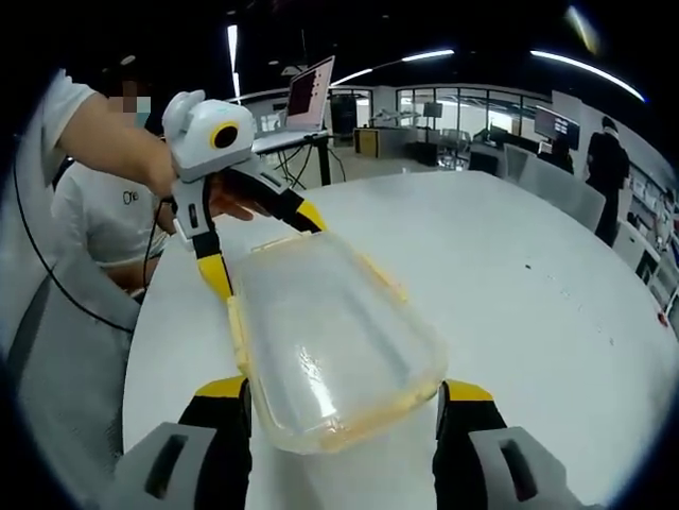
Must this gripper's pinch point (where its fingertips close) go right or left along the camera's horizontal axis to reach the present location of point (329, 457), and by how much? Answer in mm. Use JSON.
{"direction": "left", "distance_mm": 20}

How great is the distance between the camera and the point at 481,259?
0.293 meters

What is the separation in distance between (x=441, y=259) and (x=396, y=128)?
5.023m

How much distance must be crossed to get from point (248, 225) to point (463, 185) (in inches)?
24.54

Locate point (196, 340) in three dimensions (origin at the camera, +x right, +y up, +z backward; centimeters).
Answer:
(-16.5, -7.9, -21.0)

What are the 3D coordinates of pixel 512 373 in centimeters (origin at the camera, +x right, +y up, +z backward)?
(16.7, -9.8, -15.3)

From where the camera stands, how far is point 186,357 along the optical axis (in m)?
0.190

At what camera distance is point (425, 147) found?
13.131ft

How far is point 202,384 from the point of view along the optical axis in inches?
6.61

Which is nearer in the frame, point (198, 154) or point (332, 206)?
point (198, 154)

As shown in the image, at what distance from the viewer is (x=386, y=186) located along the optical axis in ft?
1.849

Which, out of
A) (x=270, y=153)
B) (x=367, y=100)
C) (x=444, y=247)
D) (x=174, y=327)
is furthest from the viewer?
(x=367, y=100)

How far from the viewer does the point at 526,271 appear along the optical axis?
0.862 ft

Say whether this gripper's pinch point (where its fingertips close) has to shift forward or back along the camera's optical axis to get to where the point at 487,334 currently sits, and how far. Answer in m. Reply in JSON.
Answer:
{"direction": "forward", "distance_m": 0.066}

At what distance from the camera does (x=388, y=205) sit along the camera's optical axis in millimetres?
456

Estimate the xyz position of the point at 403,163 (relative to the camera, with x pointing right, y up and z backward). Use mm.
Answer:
(1286, 2235, -4074)

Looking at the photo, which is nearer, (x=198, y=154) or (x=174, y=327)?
(x=198, y=154)

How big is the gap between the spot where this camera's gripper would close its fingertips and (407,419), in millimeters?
74

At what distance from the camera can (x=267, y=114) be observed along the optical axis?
15.037ft

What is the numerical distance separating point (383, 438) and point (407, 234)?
0.995 ft

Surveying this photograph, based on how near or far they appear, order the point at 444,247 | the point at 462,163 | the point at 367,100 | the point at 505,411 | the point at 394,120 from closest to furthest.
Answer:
the point at 505,411
the point at 444,247
the point at 462,163
the point at 394,120
the point at 367,100

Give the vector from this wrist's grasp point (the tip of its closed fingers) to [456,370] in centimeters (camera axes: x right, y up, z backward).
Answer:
(9.4, -3.4, -4.2)

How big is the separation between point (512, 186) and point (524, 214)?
1.089 ft

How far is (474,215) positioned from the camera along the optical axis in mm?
416

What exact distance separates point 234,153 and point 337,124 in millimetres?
5868

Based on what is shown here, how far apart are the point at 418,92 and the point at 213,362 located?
6.782 m
